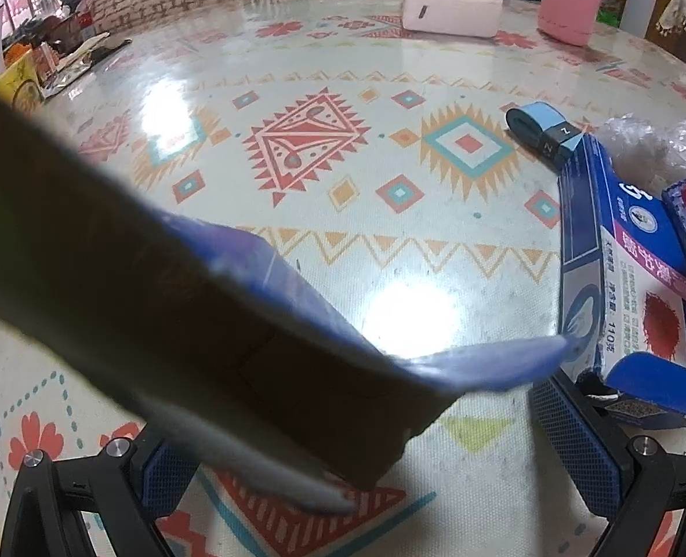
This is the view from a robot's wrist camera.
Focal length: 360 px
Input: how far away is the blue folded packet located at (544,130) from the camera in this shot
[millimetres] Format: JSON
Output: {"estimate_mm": 158}
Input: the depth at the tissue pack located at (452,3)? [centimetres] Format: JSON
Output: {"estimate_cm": 24.3}
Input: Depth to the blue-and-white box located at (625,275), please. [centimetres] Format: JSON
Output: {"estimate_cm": 9.0}
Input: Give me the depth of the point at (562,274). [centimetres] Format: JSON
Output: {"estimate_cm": 12.7}
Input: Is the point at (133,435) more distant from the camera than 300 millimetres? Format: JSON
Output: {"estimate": false}
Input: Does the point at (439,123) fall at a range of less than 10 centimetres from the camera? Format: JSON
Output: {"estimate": false}
